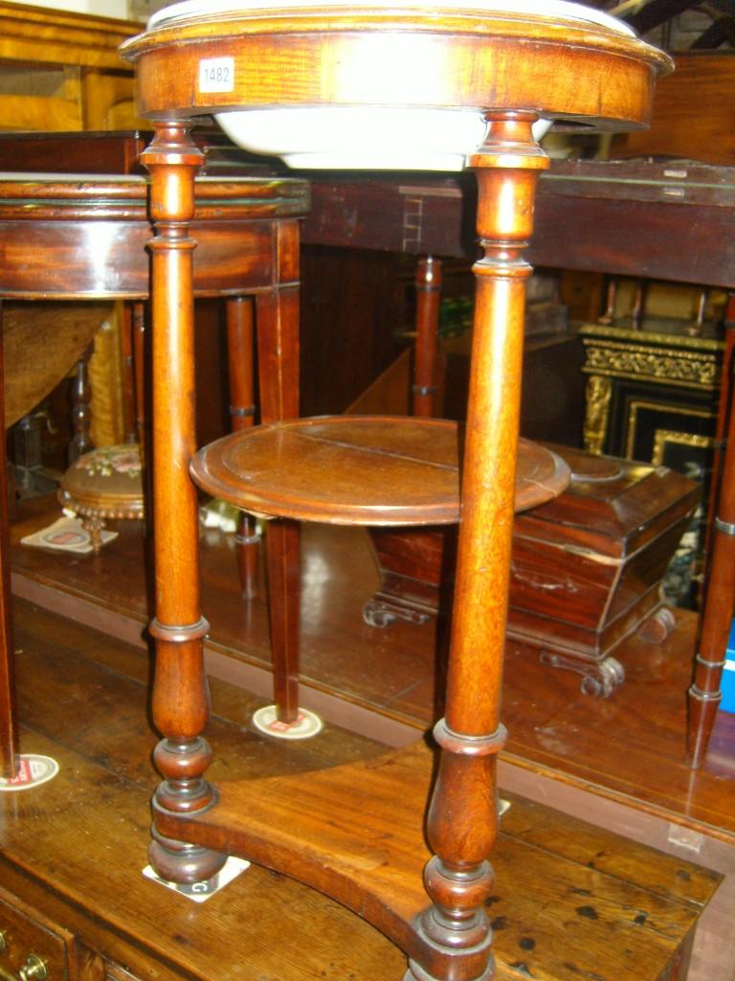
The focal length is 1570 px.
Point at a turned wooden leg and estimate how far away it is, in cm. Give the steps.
Position in the image: (176, 505)
Edges: (170, 123), (182, 876)
Span in pixels = sqrt((182 - 170)**2 + (876 - 123)**2) = 753 px
Physical span ~ 65.6 cm
Depth = focal length * physical span / span in pixels = 1570 * 65.6 / 753 = 136.8 cm
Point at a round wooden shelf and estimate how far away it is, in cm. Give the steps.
Position in the image: (359, 468)
Edges: (191, 466), (567, 475)
Span in pixels = sqrt((567 - 191)**2 + (475 - 466)**2) = 376 px
Physical span ~ 32.2 cm
Depth = focal length * physical span / span in pixels = 1570 * 32.2 / 376 = 134.5 cm
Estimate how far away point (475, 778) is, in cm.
123.7
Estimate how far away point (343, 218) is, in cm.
174.7
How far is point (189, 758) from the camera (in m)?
1.415
